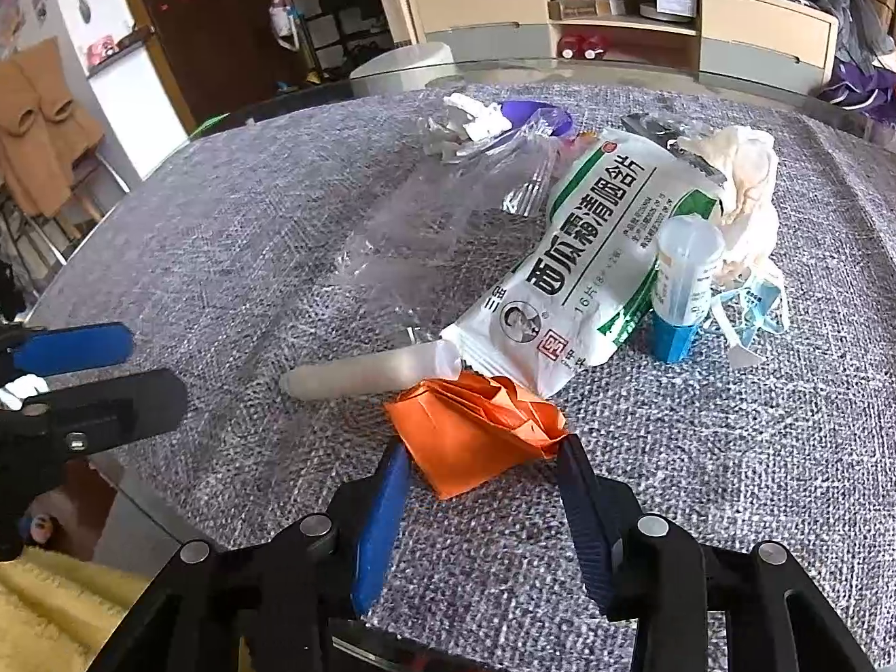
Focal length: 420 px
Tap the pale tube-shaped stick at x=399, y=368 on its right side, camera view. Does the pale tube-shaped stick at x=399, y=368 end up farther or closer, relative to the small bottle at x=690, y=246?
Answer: farther
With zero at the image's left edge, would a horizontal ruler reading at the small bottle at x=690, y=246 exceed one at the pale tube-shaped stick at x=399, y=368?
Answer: yes
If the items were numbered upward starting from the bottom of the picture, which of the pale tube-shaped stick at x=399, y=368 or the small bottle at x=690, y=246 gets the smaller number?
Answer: the pale tube-shaped stick
